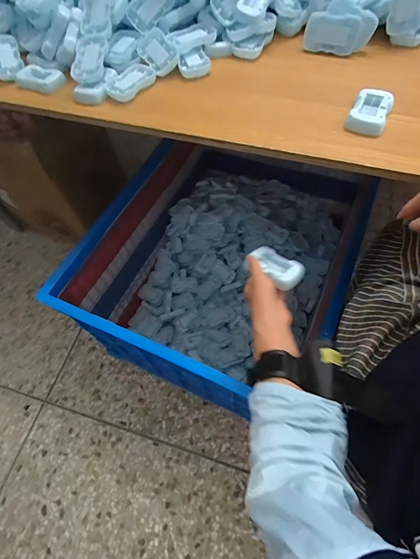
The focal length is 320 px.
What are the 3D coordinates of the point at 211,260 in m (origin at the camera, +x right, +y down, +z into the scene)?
(0.004, -0.065, 1.062)

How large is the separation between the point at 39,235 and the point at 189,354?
84.7 centimetres

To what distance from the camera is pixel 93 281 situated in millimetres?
866

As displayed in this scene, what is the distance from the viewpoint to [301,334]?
1.009m

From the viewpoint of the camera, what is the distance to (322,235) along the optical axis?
1074 mm

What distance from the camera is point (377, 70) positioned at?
513 mm

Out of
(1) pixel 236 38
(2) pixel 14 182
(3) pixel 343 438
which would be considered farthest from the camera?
(2) pixel 14 182

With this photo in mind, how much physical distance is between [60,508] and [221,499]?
1.417 feet

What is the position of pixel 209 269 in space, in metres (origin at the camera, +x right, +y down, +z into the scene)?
(-0.001, -0.035, 1.061)

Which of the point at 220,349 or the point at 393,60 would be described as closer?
the point at 393,60

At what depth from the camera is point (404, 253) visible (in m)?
0.486

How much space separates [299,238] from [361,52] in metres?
0.546

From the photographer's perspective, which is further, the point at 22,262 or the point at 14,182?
the point at 22,262

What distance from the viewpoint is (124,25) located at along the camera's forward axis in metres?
0.593

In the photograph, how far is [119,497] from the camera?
0.852m

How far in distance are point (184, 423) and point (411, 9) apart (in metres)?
1.045

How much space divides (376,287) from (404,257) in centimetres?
6.4

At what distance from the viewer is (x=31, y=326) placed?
111.2 cm

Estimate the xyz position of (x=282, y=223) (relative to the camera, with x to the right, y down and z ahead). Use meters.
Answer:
(0.233, -0.180, 1.021)

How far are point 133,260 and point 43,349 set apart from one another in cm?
43.7

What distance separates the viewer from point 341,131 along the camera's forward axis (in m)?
0.457

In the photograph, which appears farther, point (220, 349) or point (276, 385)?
point (220, 349)

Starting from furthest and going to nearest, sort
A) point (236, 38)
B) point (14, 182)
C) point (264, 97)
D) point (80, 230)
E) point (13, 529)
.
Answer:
1. point (80, 230)
2. point (14, 182)
3. point (13, 529)
4. point (236, 38)
5. point (264, 97)
